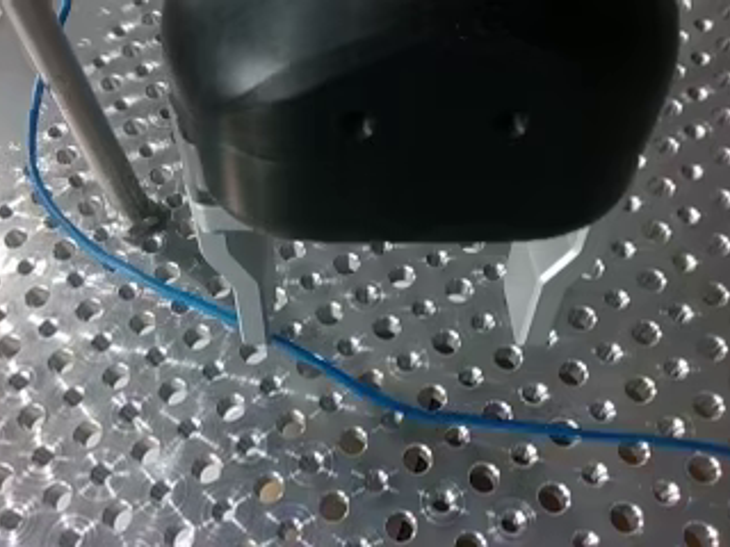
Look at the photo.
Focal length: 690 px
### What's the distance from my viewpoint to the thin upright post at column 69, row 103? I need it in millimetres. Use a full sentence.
In this image, the depth of the thin upright post at column 69, row 103 is roughly 199 mm.

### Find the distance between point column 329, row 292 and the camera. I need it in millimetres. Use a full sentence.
Point column 329, row 292 appears at a camera distance of 236 mm.

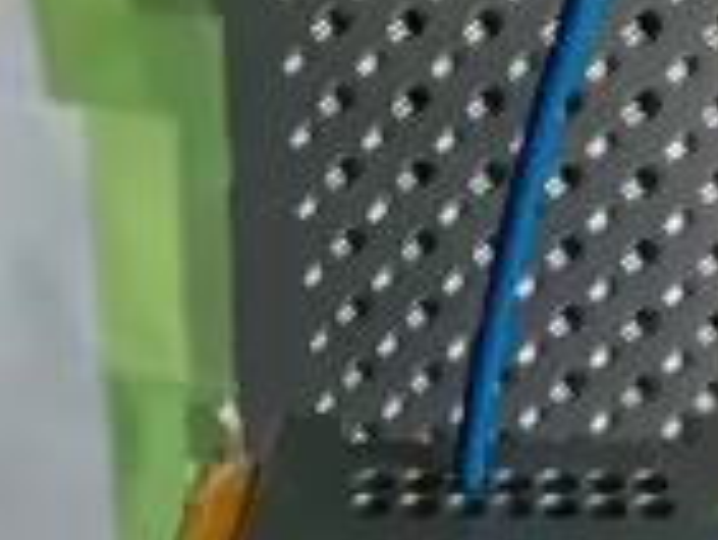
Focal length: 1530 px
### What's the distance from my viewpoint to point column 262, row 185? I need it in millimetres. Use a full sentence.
In this image, the depth of point column 262, row 185 is roughly 421 mm.

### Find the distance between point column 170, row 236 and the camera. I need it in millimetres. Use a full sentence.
Point column 170, row 236 appears at a camera distance of 435 mm.

